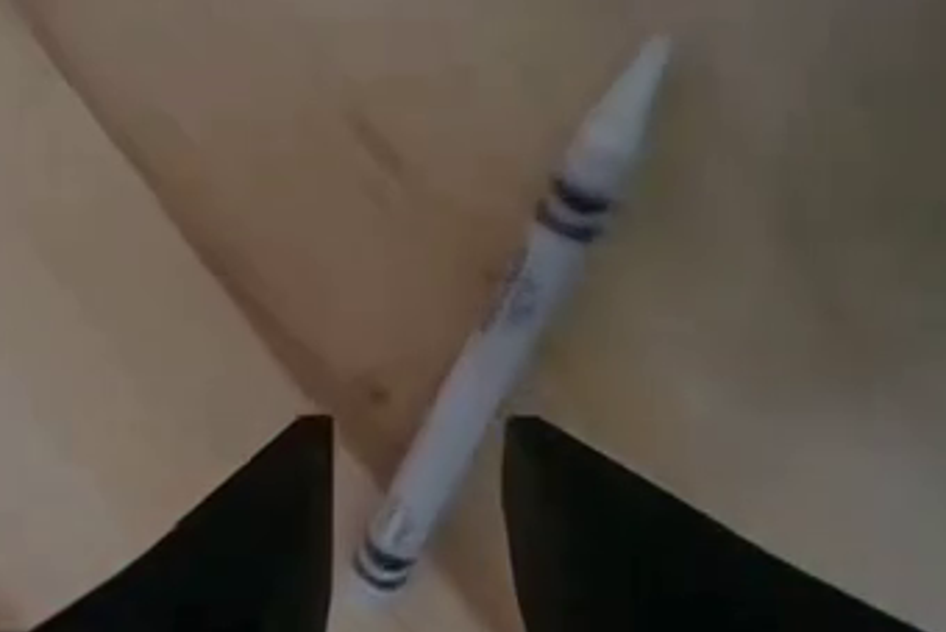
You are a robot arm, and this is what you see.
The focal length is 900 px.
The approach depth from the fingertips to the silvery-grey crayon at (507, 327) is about 1.9 cm.
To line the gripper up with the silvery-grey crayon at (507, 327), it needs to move 1.2 cm to the right.
